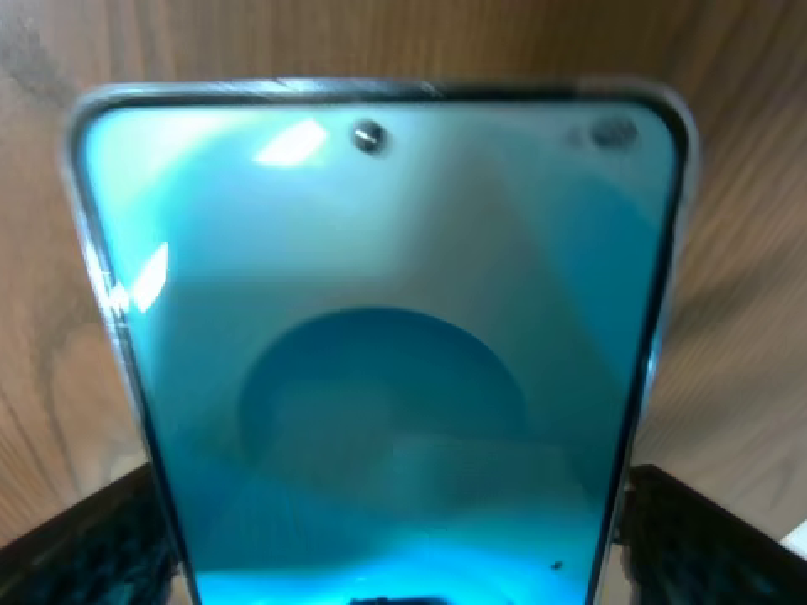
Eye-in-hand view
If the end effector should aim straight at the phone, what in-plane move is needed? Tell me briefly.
Correction is 0.001 m left and 0.047 m up.
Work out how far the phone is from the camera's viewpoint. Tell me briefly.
The camera is 0.071 m from the phone.
